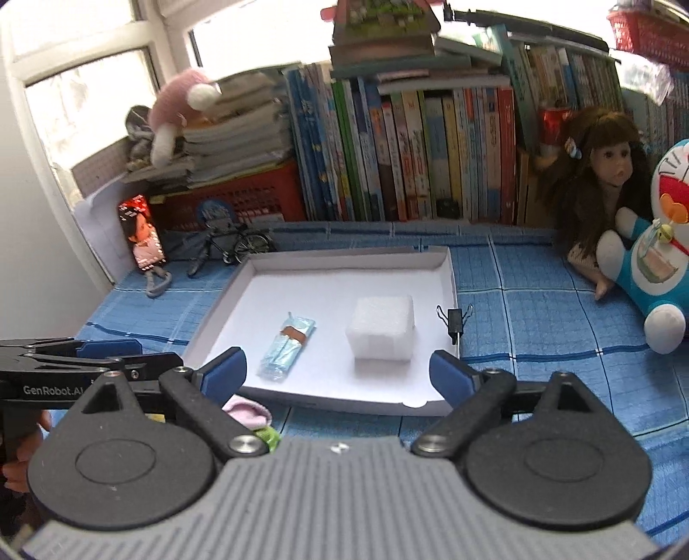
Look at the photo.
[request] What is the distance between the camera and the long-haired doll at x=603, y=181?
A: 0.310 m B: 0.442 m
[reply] A
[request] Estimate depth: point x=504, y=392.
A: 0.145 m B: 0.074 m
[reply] B
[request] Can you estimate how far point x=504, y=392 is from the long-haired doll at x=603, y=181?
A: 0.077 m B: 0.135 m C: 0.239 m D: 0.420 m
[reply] D
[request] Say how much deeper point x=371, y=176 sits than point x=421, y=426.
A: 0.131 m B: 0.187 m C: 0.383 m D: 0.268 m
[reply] D
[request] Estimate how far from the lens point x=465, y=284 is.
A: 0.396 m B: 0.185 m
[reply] A
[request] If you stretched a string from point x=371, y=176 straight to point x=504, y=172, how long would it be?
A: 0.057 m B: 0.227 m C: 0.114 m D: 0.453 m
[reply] B
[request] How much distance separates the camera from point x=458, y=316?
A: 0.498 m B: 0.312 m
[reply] B
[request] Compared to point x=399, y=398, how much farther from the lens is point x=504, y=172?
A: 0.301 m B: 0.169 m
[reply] B
